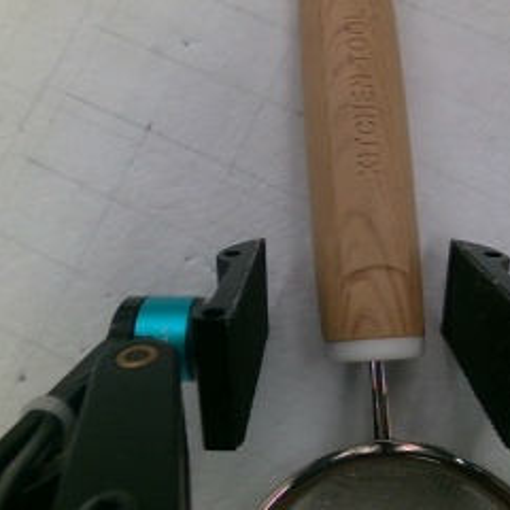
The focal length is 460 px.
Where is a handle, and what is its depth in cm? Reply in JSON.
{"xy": [358, 132], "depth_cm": 9.4}
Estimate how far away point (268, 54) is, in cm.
11.7
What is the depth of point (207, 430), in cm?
7.1
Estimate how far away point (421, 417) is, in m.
0.104
